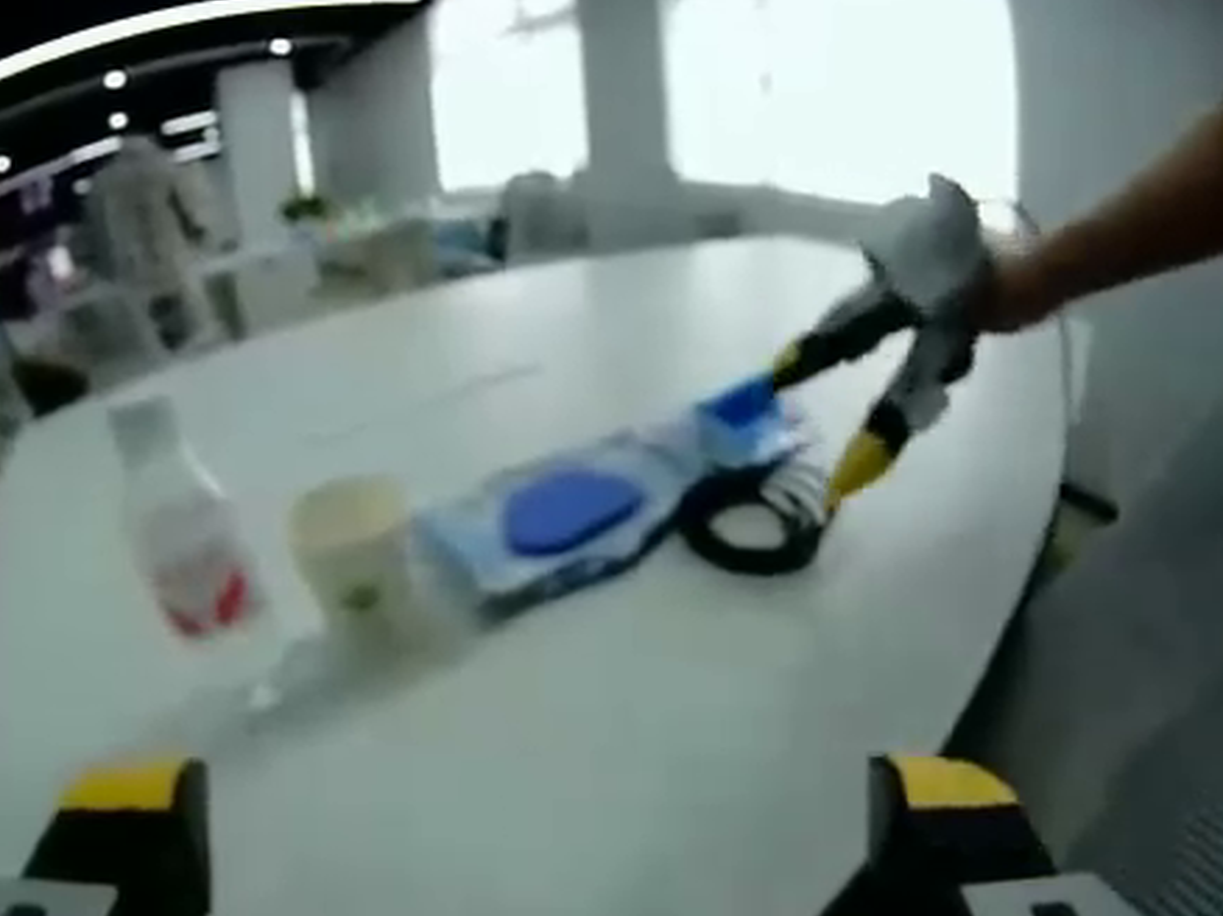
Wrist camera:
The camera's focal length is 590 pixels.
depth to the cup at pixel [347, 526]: 11.9 in
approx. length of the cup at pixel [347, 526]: 3.7 in
